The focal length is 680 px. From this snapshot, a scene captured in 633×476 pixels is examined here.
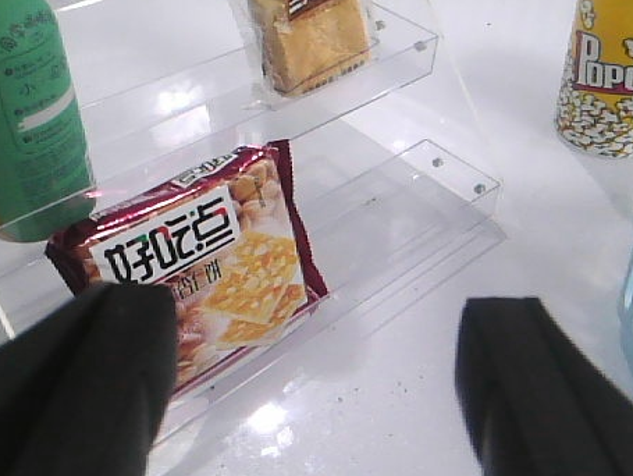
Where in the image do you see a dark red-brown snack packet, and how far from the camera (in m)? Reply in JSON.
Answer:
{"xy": [195, 267], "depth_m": 0.378}

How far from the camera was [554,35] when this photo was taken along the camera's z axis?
76.3 cm

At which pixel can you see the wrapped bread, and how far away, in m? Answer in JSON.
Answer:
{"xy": [306, 22], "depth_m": 0.442}

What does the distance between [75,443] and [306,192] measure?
0.491 meters

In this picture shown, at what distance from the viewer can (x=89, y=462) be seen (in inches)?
2.96

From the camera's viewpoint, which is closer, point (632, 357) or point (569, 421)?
point (569, 421)

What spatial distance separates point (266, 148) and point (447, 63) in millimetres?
385

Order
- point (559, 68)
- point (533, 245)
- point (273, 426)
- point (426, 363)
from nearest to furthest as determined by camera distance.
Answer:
point (273, 426), point (426, 363), point (533, 245), point (559, 68)

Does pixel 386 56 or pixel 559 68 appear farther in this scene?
pixel 559 68

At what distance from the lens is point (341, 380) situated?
1.422ft

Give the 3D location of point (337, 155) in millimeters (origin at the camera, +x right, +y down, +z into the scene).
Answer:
(19, -74, 602)

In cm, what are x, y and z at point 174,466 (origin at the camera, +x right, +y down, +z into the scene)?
(-7.8, 12.6, 39.3)

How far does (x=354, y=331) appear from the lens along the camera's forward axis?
461 mm

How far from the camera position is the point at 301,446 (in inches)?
15.86

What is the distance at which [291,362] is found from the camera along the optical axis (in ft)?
1.451

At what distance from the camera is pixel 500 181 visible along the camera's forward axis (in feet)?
1.818

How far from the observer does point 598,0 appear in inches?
20.26

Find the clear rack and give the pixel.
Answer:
[411,174]

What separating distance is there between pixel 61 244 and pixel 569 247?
365 mm

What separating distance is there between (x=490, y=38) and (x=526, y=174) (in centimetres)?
24.8
